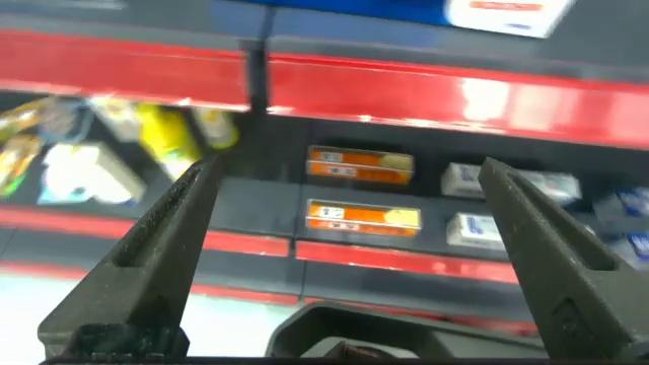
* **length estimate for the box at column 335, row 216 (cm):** 18.8
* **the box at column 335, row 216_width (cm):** 4.8
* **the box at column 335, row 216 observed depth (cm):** 55.6
